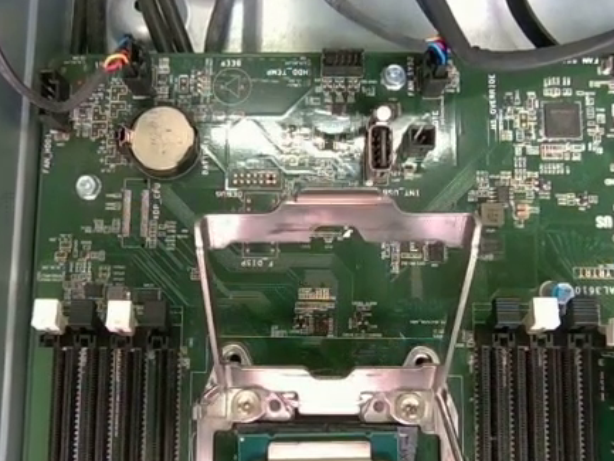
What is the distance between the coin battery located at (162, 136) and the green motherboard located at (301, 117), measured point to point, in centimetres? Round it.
Just about 4 centimetres.
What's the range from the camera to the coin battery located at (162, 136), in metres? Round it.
Looks like 0.17 metres.
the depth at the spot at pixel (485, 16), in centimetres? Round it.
20 centimetres from the camera.
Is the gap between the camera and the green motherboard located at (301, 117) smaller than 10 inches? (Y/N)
Y
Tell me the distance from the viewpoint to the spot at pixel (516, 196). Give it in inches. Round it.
7 inches from the camera.
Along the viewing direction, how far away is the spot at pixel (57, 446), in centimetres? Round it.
Depth: 16 centimetres.
